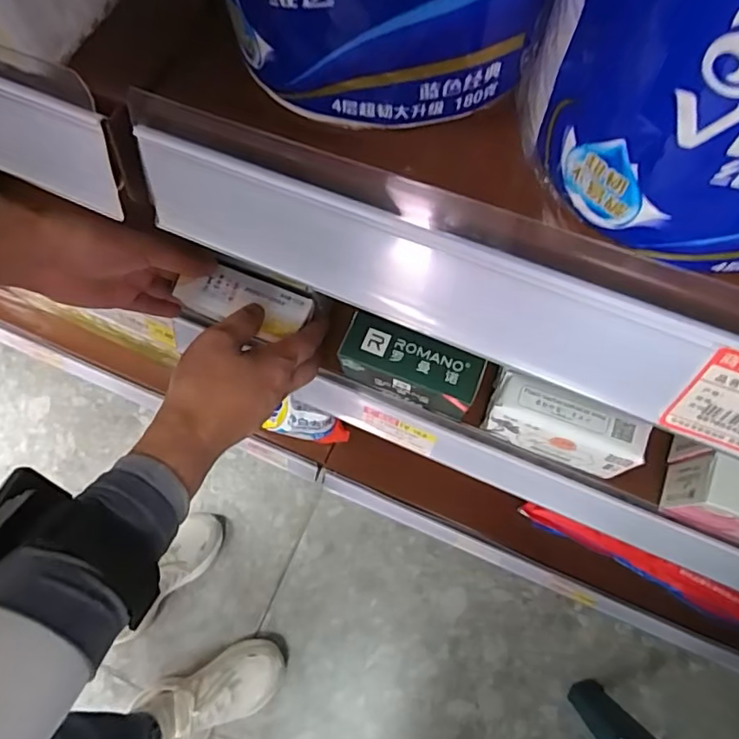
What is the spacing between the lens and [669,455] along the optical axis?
0.41 meters

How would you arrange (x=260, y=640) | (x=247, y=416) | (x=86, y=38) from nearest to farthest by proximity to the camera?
(x=86, y=38)
(x=247, y=416)
(x=260, y=640)

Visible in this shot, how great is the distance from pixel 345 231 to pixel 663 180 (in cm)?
9.2

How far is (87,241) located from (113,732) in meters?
0.62

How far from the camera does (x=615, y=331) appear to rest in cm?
16.5

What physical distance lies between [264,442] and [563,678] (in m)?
0.58

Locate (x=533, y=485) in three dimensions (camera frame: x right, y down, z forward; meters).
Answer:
(0.129, 0.091, 0.428)

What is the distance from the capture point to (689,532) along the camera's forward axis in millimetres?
399

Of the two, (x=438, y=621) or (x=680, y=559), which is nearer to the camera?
(x=680, y=559)

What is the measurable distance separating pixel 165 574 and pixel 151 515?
0.67 m

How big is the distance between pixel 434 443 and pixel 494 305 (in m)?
0.28

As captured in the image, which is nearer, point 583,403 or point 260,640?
point 583,403

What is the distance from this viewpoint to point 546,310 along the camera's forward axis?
0.17 m

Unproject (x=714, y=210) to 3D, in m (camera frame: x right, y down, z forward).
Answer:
(0.084, -0.039, 0.133)

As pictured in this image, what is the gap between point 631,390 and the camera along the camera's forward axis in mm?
176

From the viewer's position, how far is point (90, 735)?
639 mm

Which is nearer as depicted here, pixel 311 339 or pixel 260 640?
pixel 311 339

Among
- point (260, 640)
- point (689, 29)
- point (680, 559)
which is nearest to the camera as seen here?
point (689, 29)

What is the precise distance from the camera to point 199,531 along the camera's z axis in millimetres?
884

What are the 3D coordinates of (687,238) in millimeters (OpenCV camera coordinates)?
(84, -35, 145)

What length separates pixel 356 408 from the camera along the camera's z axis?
1.498 feet

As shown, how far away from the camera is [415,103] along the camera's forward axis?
0.556 feet

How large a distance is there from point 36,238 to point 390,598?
75.4cm
